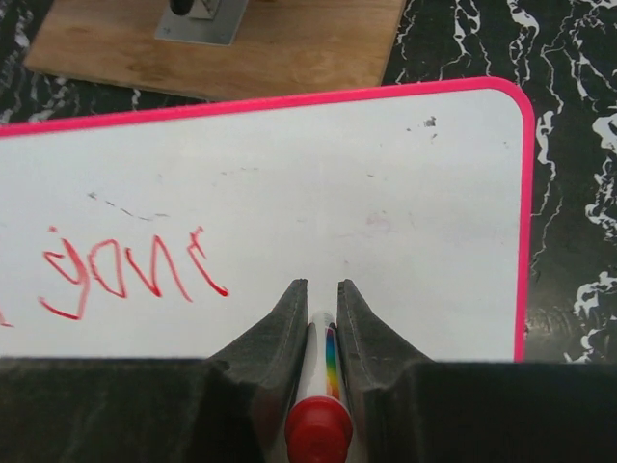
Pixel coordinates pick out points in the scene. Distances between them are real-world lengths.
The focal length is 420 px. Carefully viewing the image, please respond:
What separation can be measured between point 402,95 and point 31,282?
0.751 feet

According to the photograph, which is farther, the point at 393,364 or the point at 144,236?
the point at 144,236

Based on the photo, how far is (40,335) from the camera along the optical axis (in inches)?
9.75

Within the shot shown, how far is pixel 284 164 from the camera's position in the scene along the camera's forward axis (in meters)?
0.22

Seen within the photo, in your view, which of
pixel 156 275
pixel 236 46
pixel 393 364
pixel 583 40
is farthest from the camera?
pixel 236 46

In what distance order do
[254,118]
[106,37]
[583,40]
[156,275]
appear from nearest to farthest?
[254,118], [156,275], [583,40], [106,37]

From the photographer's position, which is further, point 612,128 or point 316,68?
point 316,68

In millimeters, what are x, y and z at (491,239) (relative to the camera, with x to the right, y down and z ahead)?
(101, 5, 227)

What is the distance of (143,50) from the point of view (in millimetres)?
484

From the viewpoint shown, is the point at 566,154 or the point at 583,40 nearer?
the point at 566,154

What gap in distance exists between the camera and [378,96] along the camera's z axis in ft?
0.69

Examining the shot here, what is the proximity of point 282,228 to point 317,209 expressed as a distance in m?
0.02

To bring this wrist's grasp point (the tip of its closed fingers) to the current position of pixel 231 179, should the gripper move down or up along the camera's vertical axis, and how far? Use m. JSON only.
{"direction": "up", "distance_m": 0.047}

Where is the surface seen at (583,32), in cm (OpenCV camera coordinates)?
(25.8, -18.7, 37.8)

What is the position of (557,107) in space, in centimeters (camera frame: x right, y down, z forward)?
(22.4, -11.1, 36.4)

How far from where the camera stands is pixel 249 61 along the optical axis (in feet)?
1.46

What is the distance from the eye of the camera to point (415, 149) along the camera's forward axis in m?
0.22

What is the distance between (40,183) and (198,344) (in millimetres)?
122

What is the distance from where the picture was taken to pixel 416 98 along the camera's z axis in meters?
0.21

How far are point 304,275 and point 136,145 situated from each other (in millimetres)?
113

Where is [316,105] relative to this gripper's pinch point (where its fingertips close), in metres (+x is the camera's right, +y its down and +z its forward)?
(0.005, -0.083, 0.064)

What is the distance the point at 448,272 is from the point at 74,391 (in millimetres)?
223

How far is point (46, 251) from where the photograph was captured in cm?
23.7

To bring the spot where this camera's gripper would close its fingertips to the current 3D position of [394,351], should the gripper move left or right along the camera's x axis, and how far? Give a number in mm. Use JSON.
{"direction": "right", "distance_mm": 18}

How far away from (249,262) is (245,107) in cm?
8.3

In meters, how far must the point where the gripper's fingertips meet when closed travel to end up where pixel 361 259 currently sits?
0.09

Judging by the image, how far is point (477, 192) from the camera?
220 mm
